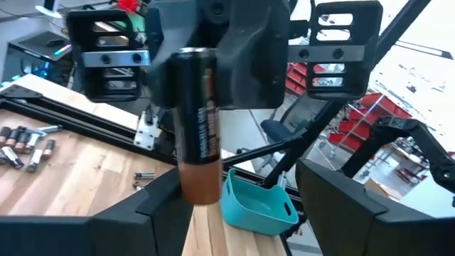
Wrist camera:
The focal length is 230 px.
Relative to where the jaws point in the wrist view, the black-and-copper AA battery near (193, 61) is 0.051 m up.
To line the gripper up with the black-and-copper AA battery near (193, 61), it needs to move 0.020 m to the left.
